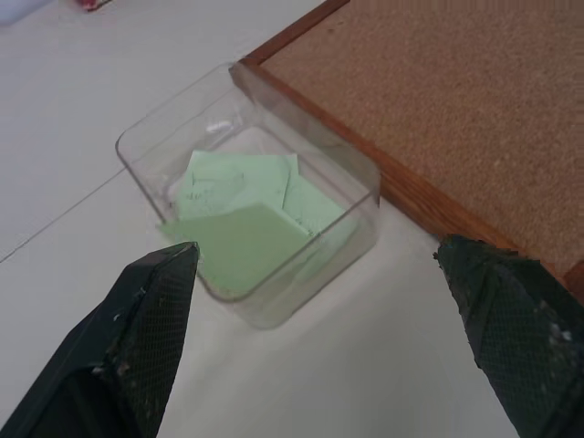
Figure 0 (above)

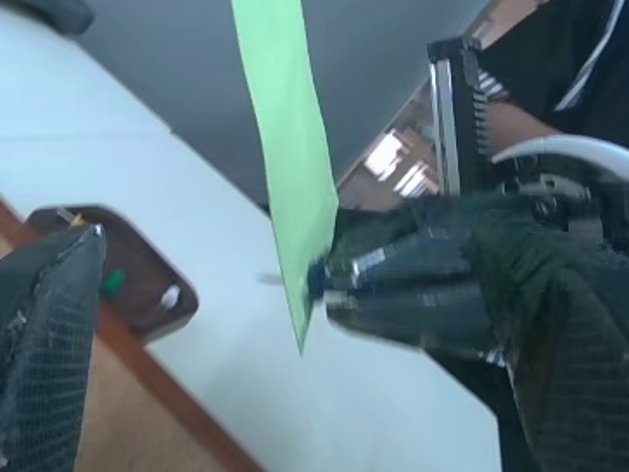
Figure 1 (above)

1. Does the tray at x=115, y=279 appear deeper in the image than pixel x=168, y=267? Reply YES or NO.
NO
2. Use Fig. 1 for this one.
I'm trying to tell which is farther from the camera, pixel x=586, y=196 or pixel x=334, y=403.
pixel x=334, y=403
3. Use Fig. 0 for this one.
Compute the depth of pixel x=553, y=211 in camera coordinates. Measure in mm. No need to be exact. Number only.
187
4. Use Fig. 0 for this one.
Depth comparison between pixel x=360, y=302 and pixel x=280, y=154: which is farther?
pixel x=280, y=154
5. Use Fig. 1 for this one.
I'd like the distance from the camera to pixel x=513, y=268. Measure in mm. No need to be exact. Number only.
94
